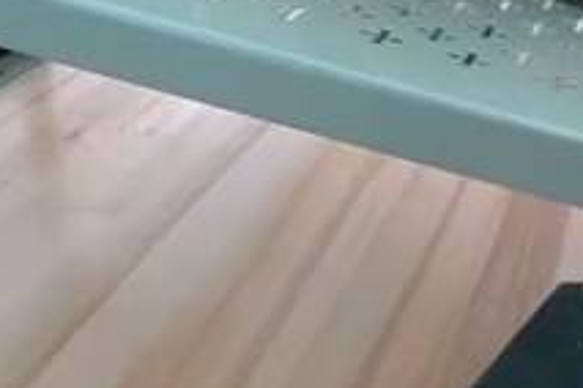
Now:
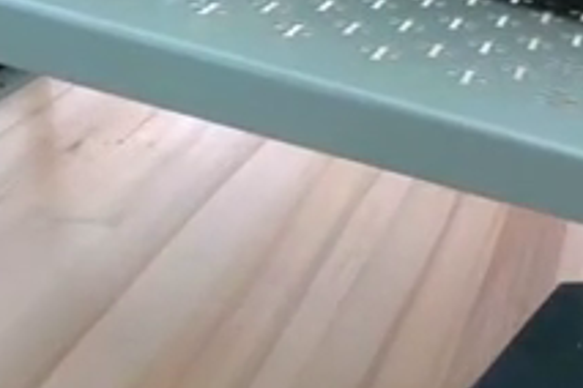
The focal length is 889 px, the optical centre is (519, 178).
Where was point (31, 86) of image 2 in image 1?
[32, 73]
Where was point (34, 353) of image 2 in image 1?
[34, 341]
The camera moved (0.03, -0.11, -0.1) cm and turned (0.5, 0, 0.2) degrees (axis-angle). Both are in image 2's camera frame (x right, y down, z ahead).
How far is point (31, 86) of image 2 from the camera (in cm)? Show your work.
Same point in image 1: (32, 73)
Lens distortion: small
Corrected for the turn = (32, 73) rotated by (-0.5, 0, -0.2) degrees = (32, 83)
Parallax in y = 83 - 86 = -3 px, too small to triangulate
Estimated depth ≈ 41.6 cm
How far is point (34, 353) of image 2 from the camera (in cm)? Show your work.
Same point in image 1: (34, 341)
Lens distortion: small
Corrected for the turn = (34, 341) rotated by (-0.5, 0, -0.2) degrees = (34, 351)
Parallax in y = 351 - 353 = -2 px, too small to triangulate
Estimated depth ≈ 27.9 cm
